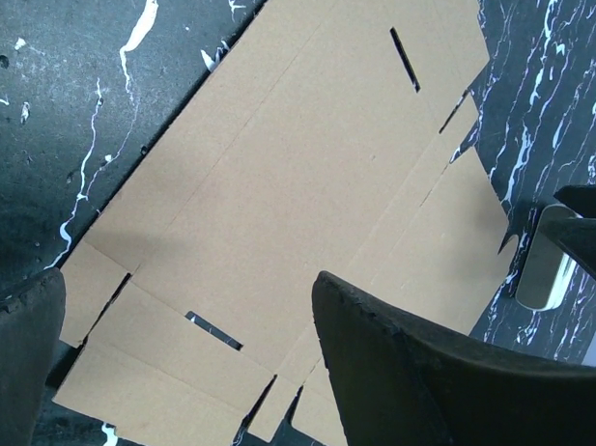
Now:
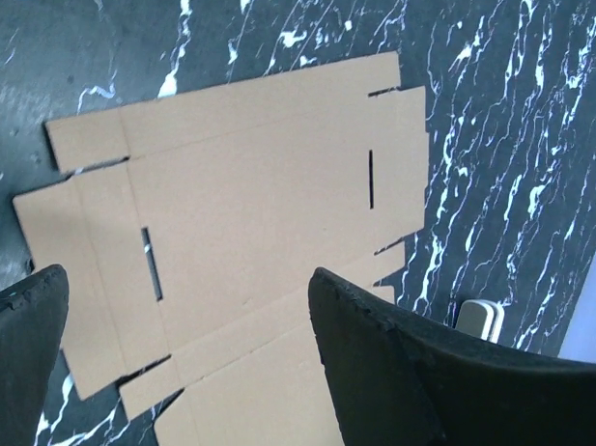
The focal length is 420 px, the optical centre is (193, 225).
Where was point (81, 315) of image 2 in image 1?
[157, 195]
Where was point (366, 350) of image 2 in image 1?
on the gripper
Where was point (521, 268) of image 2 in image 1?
out of view
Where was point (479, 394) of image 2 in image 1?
on the gripper
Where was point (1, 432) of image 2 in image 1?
on the gripper
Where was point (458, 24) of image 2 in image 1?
out of view
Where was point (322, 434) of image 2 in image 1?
hidden
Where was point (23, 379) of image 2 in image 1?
on the gripper
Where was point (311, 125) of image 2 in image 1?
out of view
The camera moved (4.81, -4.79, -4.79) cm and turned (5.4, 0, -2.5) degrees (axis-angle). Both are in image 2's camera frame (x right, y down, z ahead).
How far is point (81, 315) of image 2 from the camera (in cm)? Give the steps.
Match in image 1: (157, 195)
Lens distortion: small
Without the rotation = (157, 195) rotated by (-5.4, 0, 2.5) degrees = (158, 233)
Disparity in y = 233 - 315 = -82 px
Pixels from centre = 233 - 225 = 8 px
Depth = (focal length * move down - pixels from centre * move ahead) / disparity = (420 * (-4.79) - 8 * (-4.79)) / (-82) = (-2011.8 - (-38.32)) / (-82) = -1973.48 / (-82) = 24.1 cm
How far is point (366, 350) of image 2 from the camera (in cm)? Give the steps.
Match in image 1: it moves with the camera, so can't triangulate
Depth: about 9.9 cm
